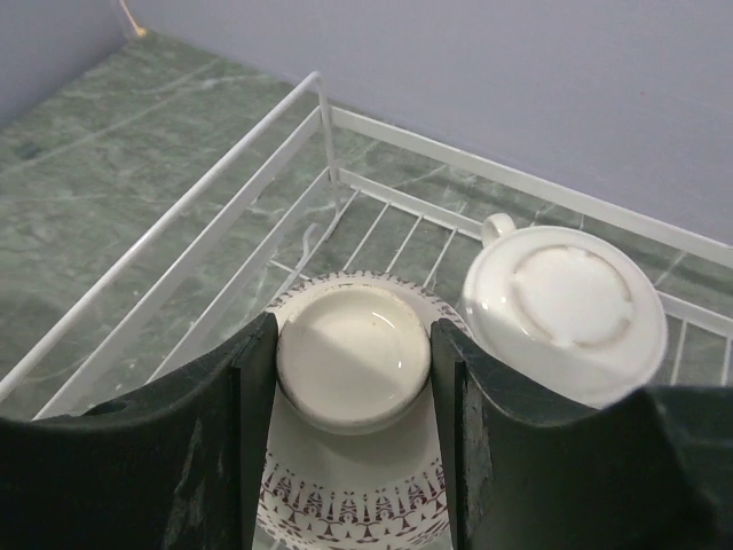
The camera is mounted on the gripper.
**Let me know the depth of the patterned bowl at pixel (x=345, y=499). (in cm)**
14.0 cm.

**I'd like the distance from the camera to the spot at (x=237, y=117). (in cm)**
45.7 cm.

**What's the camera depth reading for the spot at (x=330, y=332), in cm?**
14.5 cm.

